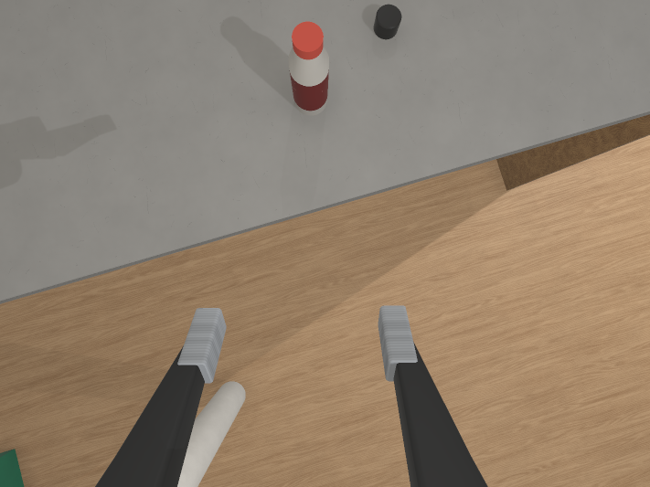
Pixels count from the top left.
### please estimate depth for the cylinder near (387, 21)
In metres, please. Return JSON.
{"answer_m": 0.457}

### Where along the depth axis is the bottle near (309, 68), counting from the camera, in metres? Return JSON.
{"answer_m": 0.369}

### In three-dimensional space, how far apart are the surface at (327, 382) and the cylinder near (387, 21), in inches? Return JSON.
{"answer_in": 40.9}

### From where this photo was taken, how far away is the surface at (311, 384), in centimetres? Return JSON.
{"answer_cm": 118.9}

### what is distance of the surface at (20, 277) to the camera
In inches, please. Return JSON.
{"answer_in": 17.9}

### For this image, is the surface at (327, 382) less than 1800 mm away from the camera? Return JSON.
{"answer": true}

